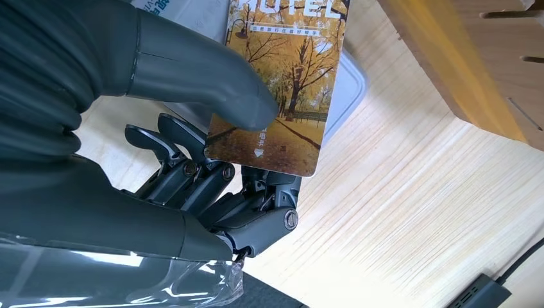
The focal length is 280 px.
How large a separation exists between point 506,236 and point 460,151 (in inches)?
4.99

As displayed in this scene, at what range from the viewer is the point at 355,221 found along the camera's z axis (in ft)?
0.86

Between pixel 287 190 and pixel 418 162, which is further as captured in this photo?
pixel 418 162

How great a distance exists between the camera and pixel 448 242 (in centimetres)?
29.1

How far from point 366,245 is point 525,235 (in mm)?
188

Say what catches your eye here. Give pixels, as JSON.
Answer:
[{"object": "card", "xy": [285, 84]}]

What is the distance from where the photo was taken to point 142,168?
219 millimetres

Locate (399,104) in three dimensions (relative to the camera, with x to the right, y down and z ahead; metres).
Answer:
(0.112, -0.046, 0.240)

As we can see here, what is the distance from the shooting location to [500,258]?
310 millimetres

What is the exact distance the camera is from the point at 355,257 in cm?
27.6

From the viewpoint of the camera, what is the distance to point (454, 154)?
0.863ft

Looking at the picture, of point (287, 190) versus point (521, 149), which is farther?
point (521, 149)

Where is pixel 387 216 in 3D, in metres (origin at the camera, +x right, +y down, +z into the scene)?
(0.114, 0.058, 0.269)

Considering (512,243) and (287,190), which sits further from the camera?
(512,243)

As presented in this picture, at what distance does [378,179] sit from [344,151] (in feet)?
0.15

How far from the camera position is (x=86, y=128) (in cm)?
20.3

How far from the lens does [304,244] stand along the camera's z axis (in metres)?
0.26

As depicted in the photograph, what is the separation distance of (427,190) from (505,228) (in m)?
0.12
